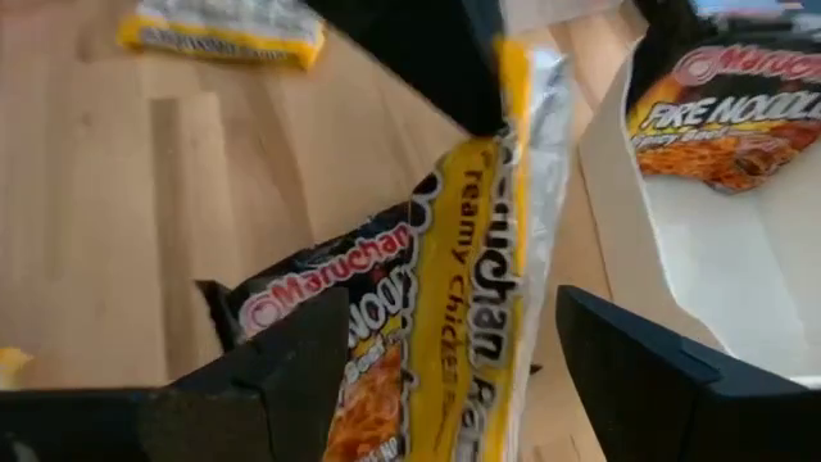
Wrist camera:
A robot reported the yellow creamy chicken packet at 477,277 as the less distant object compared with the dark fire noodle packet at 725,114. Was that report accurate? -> Yes
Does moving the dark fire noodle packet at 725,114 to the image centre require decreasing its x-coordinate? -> Yes
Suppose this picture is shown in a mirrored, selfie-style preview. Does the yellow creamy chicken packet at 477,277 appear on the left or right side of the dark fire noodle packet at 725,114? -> Right
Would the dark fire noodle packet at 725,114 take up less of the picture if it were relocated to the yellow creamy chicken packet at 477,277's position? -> No
